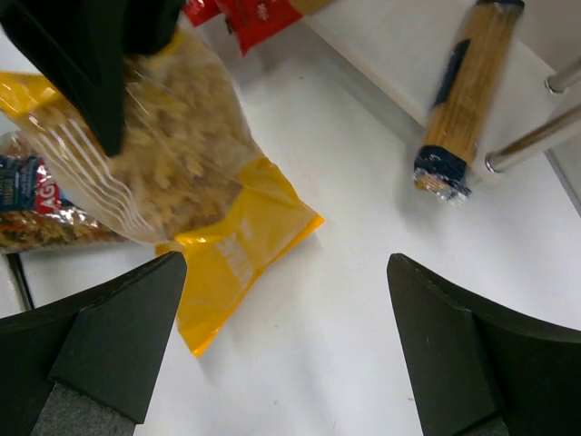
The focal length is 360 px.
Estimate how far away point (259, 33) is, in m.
0.41
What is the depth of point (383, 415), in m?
0.41
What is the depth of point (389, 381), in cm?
42.2
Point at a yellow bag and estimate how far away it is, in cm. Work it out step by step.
Location: (191, 186)
Endpoints: (95, 217), (240, 108)
Size in pixels = √((240 − 95)² + (217 − 108)²) = 181 px
Actual size ≈ 12.4 cm
Distance from the camera = focal length × actual size / size in pixels = 360 × 12.4 / 181 = 24.7 cm
